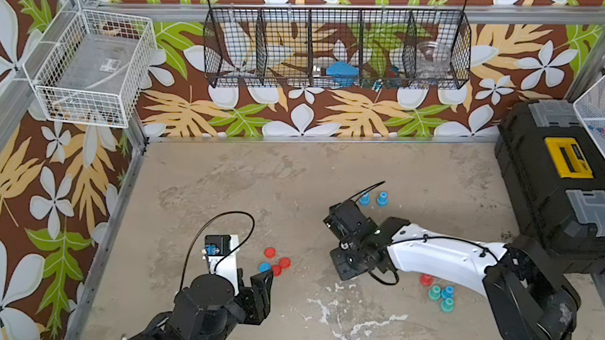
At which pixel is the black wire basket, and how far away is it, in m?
(312, 40), 0.990 m
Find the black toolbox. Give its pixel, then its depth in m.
(570, 210), 0.862 m
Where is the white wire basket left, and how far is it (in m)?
(91, 67), 0.870 m
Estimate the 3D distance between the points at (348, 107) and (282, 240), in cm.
41.4
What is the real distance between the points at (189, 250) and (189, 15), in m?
0.614
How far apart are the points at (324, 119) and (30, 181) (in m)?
0.720
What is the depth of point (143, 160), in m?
1.217
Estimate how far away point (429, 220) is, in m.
1.075
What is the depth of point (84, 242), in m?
0.997
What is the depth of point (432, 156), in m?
1.205
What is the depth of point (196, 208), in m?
1.080
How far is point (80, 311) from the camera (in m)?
0.962
